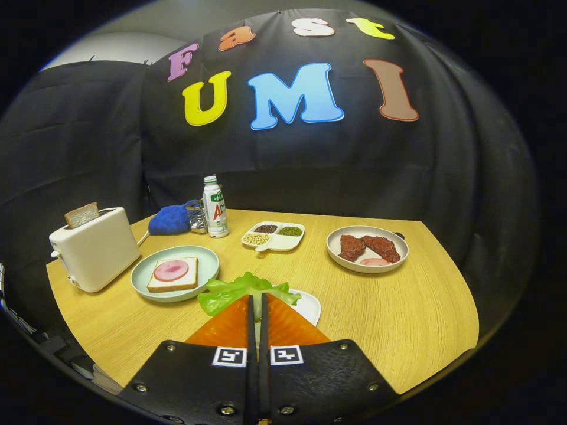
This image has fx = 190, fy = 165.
How far does the camera sit from the pale plate at pixel (207, 259)? No need to be exact. -> The camera sees the pale plate at pixel (207, 259) at a depth of 398 millimeters.
From where this photo was taken, how far away is the point at (234, 107)? No need to be exact. -> From the viewpoint of this photo, the point at (234, 107) is 678 millimeters away.
Less than 100 millimeters between the lens and the toaster at pixel (95, 249)? Reply YES or NO. -> NO.
